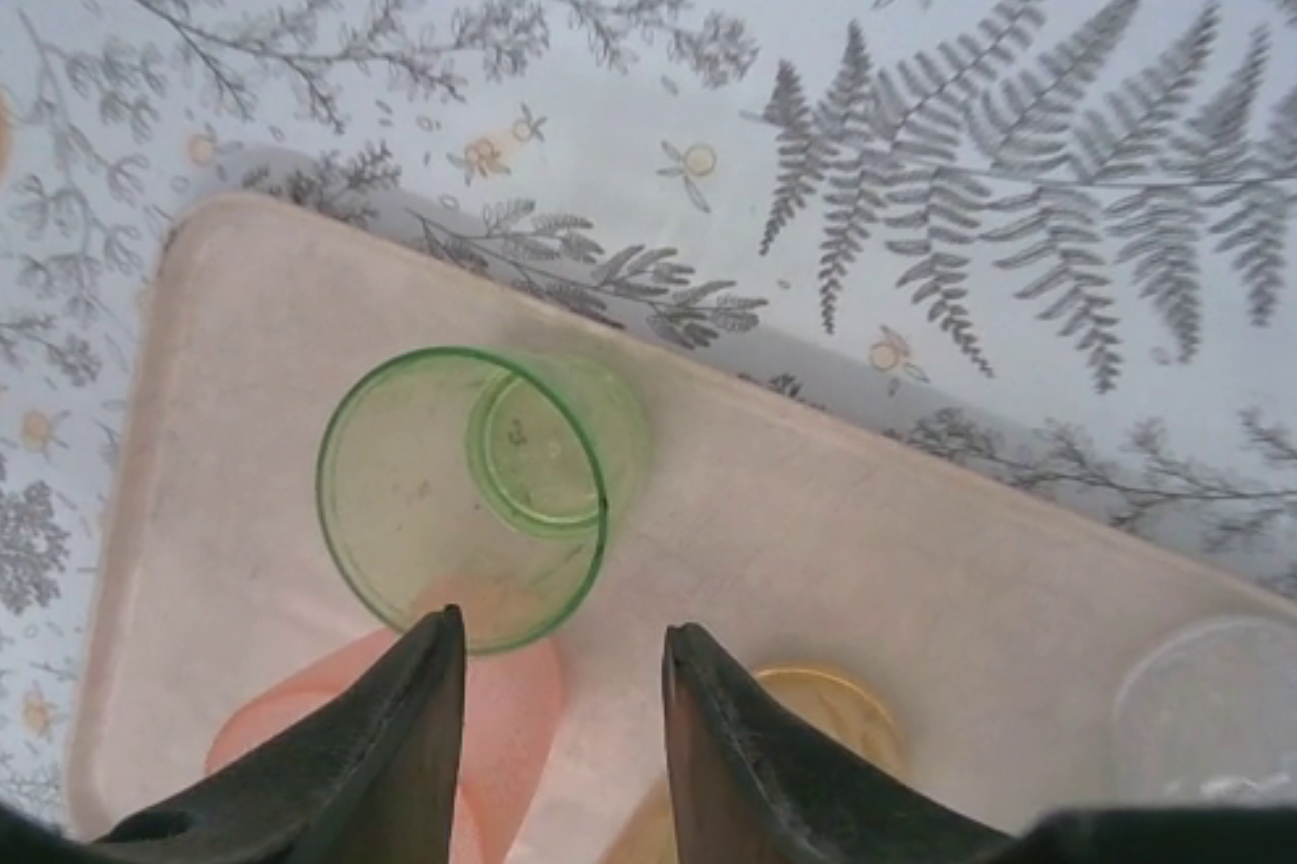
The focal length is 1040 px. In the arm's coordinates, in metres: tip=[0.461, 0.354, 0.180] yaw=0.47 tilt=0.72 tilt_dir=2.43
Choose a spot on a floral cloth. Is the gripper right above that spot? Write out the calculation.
Floral cloth: pixel (1022, 172)
Where the gripper would land: (744, 462)
Gap right in the picture ≈ 0.068 m
Gap up in the picture ≈ 0.079 m
Picture right, in the arm's axes = (cos(yaw), sin(yaw)) = (cos(0.47), sin(0.47)) = (0.892, 0.453)
Picture up, in the arm's axes = (-sin(yaw), cos(yaw)) = (-0.453, 0.892)
Move = gap right · picture right + gap up · picture up = 0.068 · (0.892, 0.453) + 0.079 · (-0.453, 0.892) = (0.025, 0.101) m
New position = tip + move = (0.461, 0.354) + (0.025, 0.101) = (0.486, 0.455) m
Length of the move = √(0.025² + 0.101²) = 0.104 m
Lined up (within 0.02 m)? 0.104 ≥ 0.02, so no
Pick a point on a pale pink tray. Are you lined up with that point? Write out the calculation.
Pale pink tray: pixel (788, 531)
Where the gripper would land: (744, 462)
Gap right in the picture ≈ 0.014 m
Gap up in the picture ≈ -0.019 m
Picture right, in the arm's axes = (cos(yaw), sin(yaw)) = (cos(0.47), sin(0.47)) = (0.892, 0.453)
Picture up, in the arm's axes = (-sin(yaw), cos(yaw)) = (-0.453, 0.892)
Move = gap right · picture right + gap up · picture up = 0.014 · (0.892, 0.453) + (-0.019) · (-0.453, 0.892) = (0.021, -0.011) m
New position = tip + move = (0.461, 0.354) + (0.021, -0.011) = (0.482, 0.343) m
Length of the move = √(0.021² + (-0.011)²) = 0.024 m
Lined up (within 0.02 m)? 0.024 ≥ 0.02, so no
